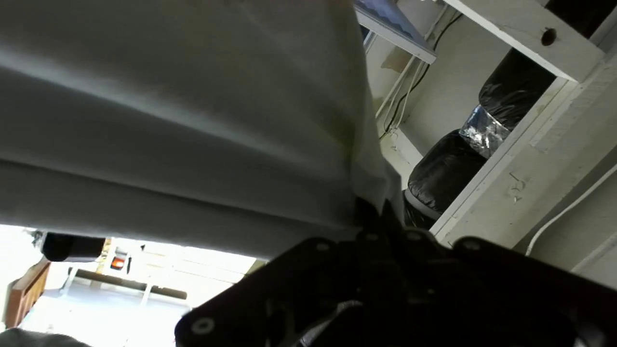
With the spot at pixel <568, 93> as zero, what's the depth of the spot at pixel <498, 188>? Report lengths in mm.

167

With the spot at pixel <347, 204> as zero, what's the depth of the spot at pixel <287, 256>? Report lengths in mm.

-57

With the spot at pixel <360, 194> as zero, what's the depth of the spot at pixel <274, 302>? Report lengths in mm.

-62

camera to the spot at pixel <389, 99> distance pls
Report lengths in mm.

2315

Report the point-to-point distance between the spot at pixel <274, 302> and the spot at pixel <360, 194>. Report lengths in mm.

75

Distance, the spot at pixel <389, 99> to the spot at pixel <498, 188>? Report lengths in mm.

1308

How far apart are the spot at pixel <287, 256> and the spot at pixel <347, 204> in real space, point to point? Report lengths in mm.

64

